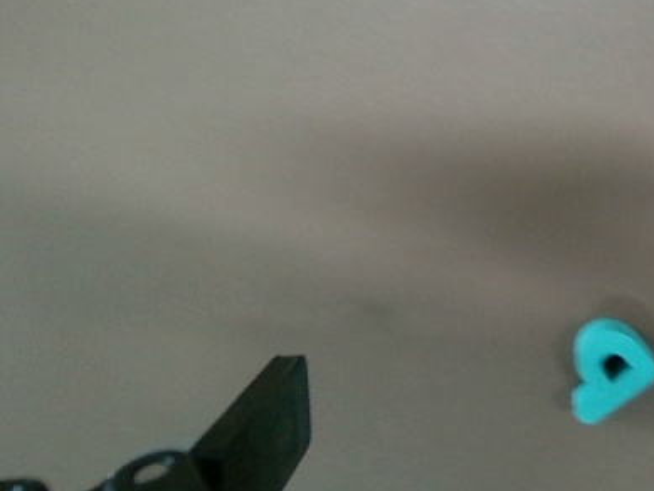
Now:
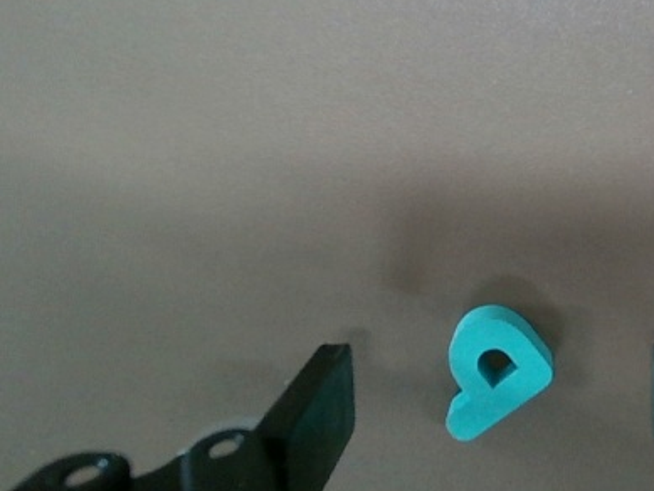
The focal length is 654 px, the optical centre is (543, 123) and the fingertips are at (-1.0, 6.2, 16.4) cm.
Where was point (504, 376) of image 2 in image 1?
[620, 373]
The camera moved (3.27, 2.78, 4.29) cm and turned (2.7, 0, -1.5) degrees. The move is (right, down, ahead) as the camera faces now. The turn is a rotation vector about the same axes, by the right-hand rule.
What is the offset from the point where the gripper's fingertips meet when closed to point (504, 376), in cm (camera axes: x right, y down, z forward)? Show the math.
Same point in image 1: (620, 373)
Lens distortion: small
Without the rotation = (620, 373) rotated by (-2.7, 0, 1.5) degrees = (614, 411)
Parallax in x = 614 − 504 = 110 px
Pixels from centre = 614 − 543 = 71 px
Depth = (focal length × move right − pixels from centre × move ahead) ÷ parallax = (654 × 3.27 − 71 × 4.29) ÷ 110 = (2138.58 − 304.59) ÷ 110 = 1833.99 ÷ 110 = 16.7 cm
Right of the camera = (x − centre x) × depth ÷ focal length = (504 − 543) × 16.7 ÷ 654 = -1.0 cm
Down from the camera = (y − centre y) × depth ÷ focal length = (376 − 123) × 16.7 ÷ 654 = 6.5 cm
From the fingertips = (right, down, depth) − fingertips = (-1.0, 6.5, 16.7) − (-1.0, 6.2, 16.4) = (0.0, 0.3, 0.3) cm
Would the fingertips close on that exact spot? yes
